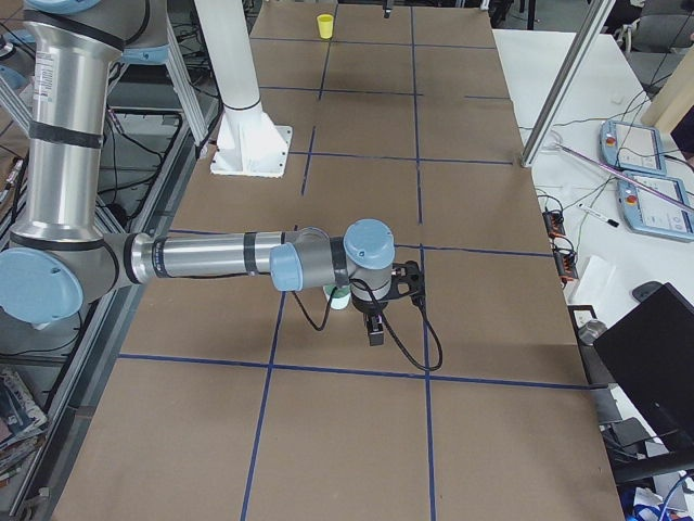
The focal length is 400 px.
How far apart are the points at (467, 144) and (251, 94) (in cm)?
80.9
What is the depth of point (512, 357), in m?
1.037
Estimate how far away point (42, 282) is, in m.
0.556
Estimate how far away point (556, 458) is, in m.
0.902
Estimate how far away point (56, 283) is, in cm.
55.7
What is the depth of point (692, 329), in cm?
73.2
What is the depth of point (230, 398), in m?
0.977
